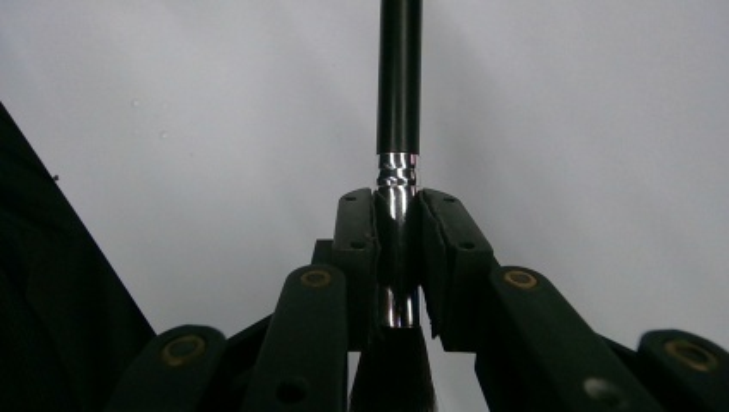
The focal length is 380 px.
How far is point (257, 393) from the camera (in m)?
0.049
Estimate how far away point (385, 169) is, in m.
0.086
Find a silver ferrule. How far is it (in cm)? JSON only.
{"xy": [398, 302], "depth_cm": 8.8}
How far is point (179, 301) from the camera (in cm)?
18.2
